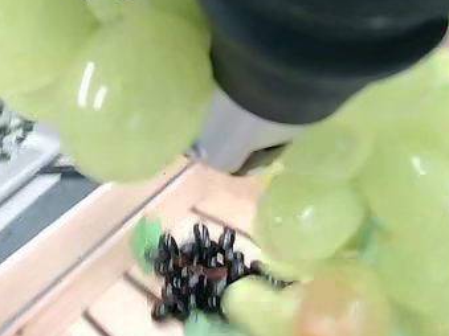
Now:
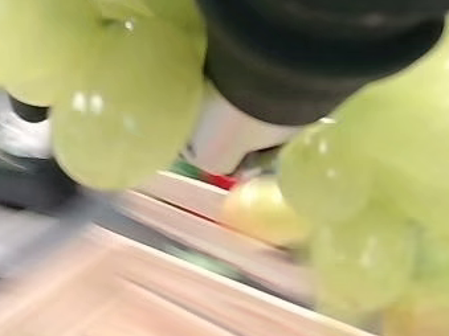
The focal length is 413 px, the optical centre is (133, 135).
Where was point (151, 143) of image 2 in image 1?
moved
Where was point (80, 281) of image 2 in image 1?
hidden
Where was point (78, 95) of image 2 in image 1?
moved
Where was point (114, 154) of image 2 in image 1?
moved
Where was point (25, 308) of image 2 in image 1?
[117, 186]
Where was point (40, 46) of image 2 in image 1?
moved
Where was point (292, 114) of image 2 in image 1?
on the gripper
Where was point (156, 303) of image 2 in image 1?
hidden
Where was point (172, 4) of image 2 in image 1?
moved
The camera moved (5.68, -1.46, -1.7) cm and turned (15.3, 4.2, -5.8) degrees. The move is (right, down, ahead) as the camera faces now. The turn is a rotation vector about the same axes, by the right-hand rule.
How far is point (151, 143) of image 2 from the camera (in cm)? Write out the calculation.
Match in image 1: it moved, so can't triangulate
Depth ≈ 8.4 cm
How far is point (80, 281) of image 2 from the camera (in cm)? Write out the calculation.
Match in image 1: hidden, so can't triangulate
Depth ≈ 53.4 cm
